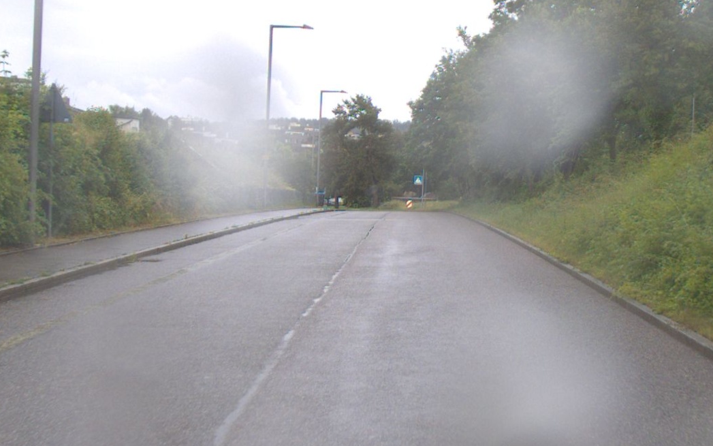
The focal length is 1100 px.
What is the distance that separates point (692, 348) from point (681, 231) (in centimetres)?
391

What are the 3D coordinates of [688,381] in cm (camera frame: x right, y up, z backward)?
(254, -116, -832)

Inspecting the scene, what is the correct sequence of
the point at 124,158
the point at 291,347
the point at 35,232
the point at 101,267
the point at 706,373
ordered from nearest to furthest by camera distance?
the point at 706,373 → the point at 291,347 → the point at 101,267 → the point at 35,232 → the point at 124,158

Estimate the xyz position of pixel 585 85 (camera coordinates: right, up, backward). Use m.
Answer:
(7.36, 4.21, -34.84)

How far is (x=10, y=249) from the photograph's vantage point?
18.5 m

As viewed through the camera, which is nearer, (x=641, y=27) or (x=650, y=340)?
(x=650, y=340)

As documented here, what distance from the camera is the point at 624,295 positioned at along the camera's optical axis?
521 inches

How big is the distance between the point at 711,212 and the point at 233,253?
10.7 m

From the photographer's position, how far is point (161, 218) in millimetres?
30110

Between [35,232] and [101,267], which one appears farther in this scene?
[35,232]

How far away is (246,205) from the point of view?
155ft

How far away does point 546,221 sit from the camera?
31359mm

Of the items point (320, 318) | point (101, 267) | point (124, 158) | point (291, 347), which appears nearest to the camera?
point (291, 347)

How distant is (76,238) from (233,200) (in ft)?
67.8

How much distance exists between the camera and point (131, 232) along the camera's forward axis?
83.8 ft

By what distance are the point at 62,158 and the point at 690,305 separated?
48.1 feet

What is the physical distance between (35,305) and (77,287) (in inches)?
73.3

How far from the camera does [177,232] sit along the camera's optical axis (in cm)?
2696

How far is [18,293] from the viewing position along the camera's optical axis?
1416cm

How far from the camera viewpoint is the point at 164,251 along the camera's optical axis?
22.3 m

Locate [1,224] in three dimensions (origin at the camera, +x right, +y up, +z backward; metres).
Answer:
(-5.68, -0.01, -18.13)

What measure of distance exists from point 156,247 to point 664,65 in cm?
1620
